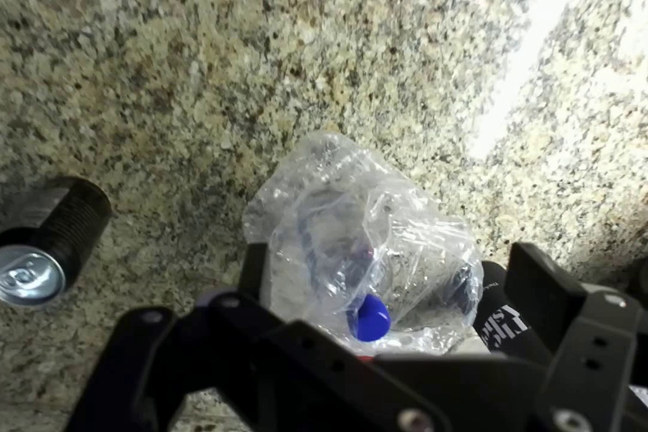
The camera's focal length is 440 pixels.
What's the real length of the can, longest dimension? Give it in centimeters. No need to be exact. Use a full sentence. The object referred to as the can is roughly 13 centimeters long.
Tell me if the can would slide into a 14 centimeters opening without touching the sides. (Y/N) Y
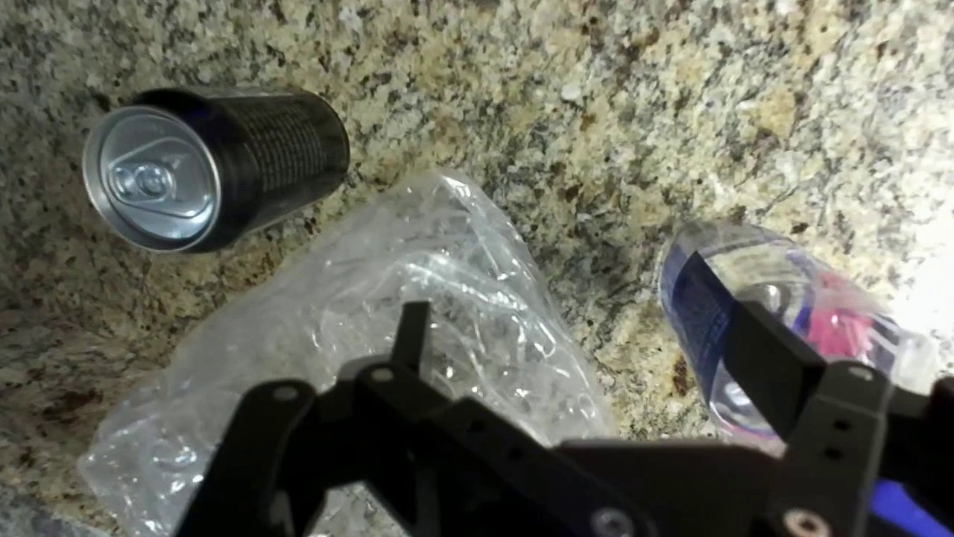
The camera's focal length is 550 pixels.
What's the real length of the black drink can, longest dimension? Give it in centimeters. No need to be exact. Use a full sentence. The object referred to as the black drink can is roughly 12 centimeters long.
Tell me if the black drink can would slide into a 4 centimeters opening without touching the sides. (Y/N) N
